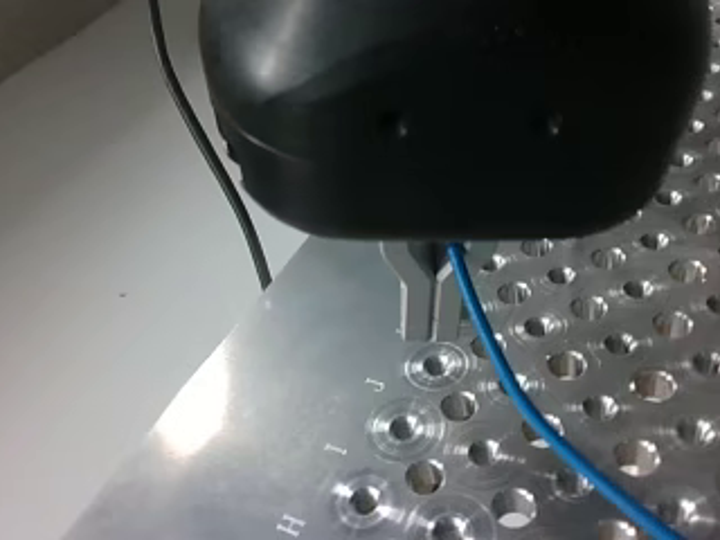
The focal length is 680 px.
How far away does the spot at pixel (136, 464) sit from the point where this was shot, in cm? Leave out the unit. 17
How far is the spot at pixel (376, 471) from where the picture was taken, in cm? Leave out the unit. 15
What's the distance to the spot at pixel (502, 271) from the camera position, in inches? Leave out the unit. 8
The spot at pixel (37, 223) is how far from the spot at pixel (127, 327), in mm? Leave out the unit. 488
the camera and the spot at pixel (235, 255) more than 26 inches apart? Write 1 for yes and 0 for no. 1
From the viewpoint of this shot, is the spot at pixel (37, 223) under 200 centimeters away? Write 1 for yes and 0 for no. 1
